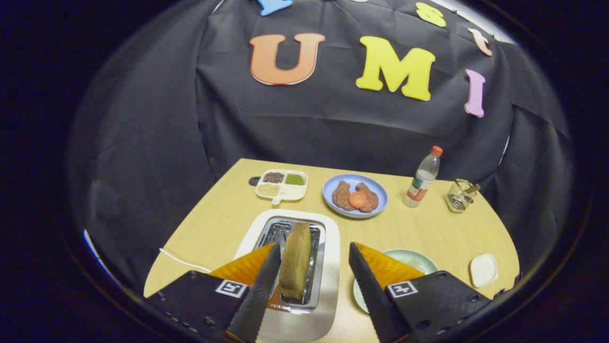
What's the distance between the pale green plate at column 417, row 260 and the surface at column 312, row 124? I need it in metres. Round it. roughly 0.67 m
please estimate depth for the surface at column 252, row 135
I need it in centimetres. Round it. roughly 72 cm
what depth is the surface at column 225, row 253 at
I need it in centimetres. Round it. roughly 29 cm
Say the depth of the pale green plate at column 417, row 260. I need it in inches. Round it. roughly 10 in
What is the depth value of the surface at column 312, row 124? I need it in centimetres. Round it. roughly 70 cm
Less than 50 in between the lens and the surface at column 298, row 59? yes
